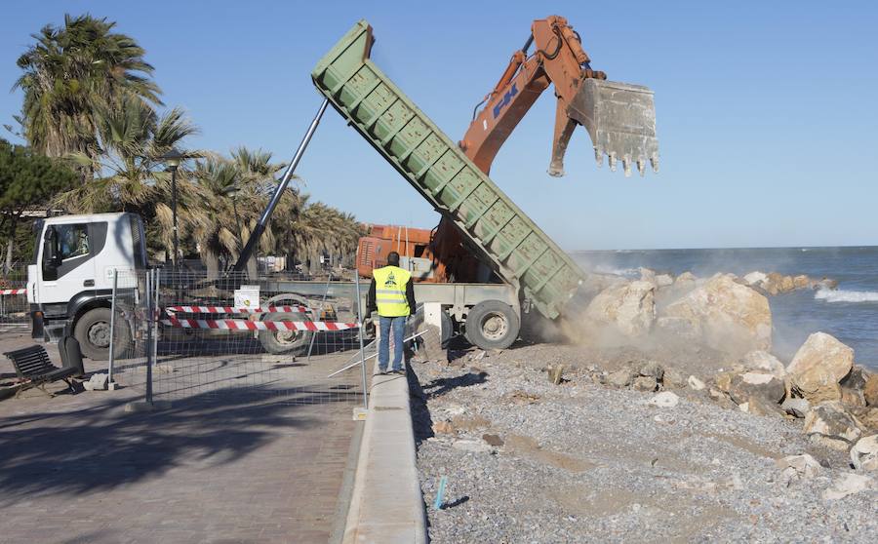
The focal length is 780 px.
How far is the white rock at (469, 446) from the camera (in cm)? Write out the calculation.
Endpoints: (452, 445), (492, 447)
Physical span ≈ 39.7 cm
Apparent span = √((492 − 452)² + (447 − 445)²) = 40 px
Depth = focal length × physical span / apparent span = 780 × 39.7 / 40 = 774.2 cm
